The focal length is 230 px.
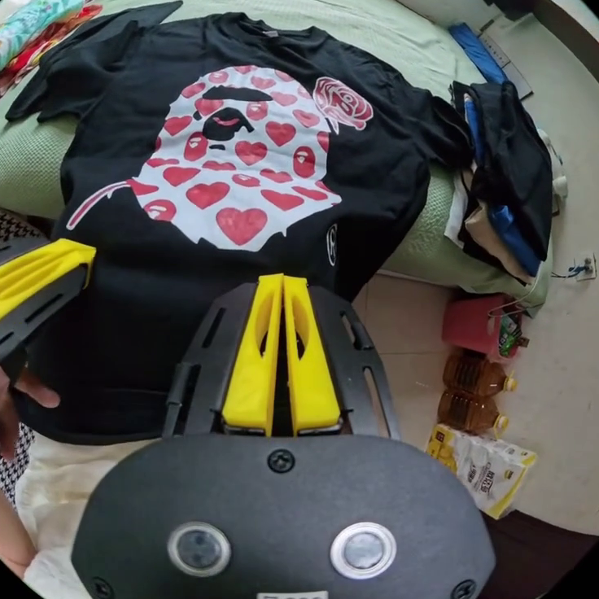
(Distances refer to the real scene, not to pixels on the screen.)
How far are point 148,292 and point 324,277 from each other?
5.87 inches

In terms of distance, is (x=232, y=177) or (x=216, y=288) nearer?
(x=216, y=288)

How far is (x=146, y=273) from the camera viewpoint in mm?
152

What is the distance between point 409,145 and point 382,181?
0.100 metres

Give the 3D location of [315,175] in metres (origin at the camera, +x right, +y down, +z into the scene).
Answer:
(0.023, -0.162, 0.270)

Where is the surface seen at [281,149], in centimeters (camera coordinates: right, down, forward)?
(-2.1, -19.2, 25.2)

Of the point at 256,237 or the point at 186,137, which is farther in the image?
the point at 186,137

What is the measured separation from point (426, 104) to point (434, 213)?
0.851ft

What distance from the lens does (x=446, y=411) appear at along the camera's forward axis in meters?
0.918

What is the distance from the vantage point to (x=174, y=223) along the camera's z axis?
161 millimetres

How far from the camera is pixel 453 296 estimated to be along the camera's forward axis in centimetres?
99.6

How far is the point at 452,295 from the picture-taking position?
993mm

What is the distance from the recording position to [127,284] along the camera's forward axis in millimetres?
145

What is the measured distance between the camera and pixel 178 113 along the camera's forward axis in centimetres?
21.4

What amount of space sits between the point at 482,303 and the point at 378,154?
869 mm

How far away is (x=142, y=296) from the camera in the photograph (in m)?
0.148

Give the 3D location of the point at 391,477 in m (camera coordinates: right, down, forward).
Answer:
(0.023, 0.044, 0.044)

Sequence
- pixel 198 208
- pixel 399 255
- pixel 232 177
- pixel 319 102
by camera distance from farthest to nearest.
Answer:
pixel 399 255 → pixel 319 102 → pixel 232 177 → pixel 198 208

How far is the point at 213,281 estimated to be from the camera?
0.168 meters

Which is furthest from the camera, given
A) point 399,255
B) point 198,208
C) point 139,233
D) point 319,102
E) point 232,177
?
point 399,255

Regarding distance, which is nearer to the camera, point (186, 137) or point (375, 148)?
point (186, 137)

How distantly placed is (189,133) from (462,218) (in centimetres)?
45.1

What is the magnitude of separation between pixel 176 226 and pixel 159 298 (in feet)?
0.195
